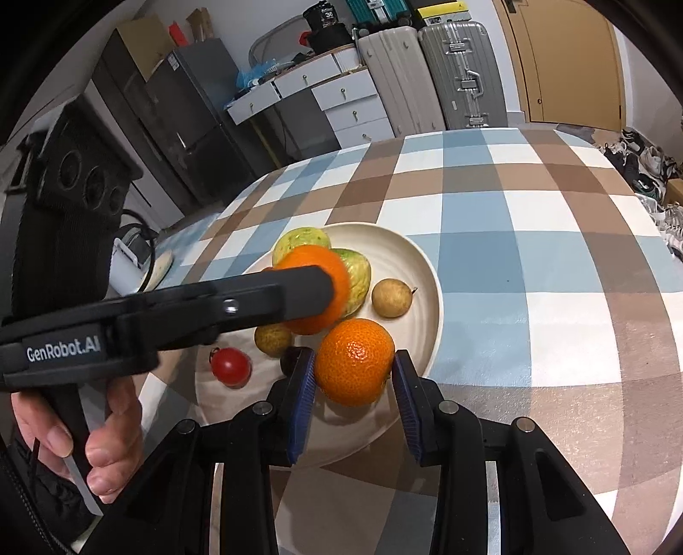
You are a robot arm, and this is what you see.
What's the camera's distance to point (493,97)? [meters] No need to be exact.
0.95 meters
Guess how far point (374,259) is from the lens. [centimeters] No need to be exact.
22 centimeters
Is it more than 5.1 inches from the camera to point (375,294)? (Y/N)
Y
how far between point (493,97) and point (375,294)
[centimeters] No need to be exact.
151 centimeters
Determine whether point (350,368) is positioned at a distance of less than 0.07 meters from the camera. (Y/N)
N
